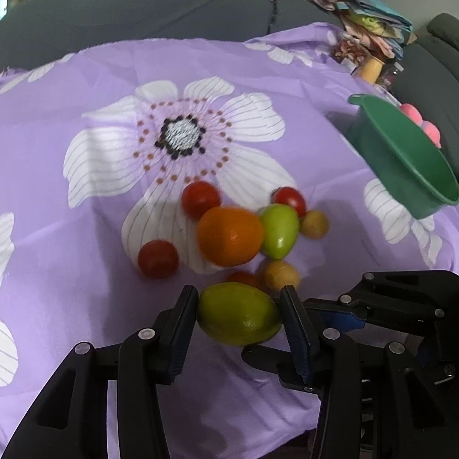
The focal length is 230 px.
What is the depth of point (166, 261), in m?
0.139
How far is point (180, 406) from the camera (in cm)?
10.0
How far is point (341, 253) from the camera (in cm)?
19.3
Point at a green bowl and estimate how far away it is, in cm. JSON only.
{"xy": [405, 159], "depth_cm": 18.4}
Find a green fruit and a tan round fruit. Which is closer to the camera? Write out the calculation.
Green fruit: at (235, 313), depth: about 10.3 cm
Tan round fruit: at (315, 221), depth: about 18.5 cm
Depths: 10.3 < 18.5
Closer to the camera: green fruit
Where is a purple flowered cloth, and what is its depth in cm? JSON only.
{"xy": [73, 163], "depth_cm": 14.1}
